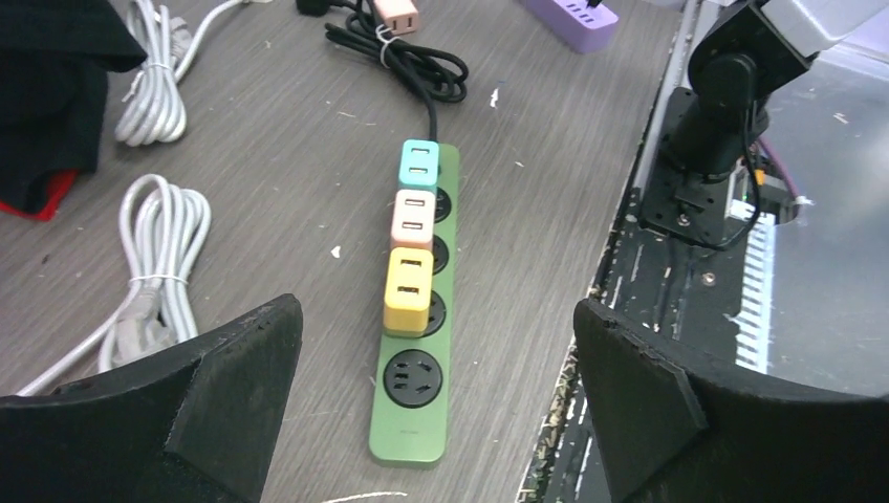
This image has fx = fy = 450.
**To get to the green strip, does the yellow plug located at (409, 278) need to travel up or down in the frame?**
down

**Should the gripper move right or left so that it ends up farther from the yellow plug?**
right

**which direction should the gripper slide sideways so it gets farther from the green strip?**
right

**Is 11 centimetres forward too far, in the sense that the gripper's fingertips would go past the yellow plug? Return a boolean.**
true

